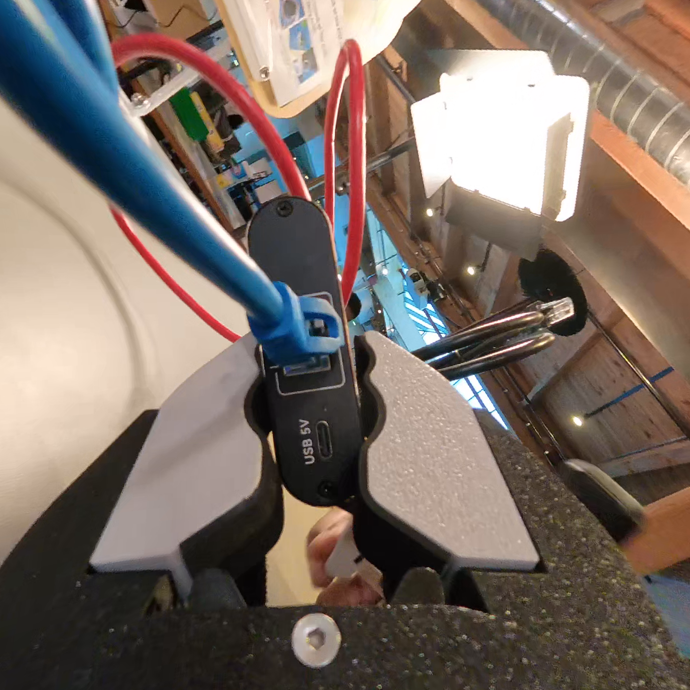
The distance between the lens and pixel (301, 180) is 13.3 cm.
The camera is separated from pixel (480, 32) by 308.7 cm.
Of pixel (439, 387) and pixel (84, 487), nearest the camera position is pixel (84, 487).
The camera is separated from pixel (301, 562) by 30.6 cm.
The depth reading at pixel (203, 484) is 7.1 cm.
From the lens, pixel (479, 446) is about 8.4 cm away.
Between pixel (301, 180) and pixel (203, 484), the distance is 10.1 cm.
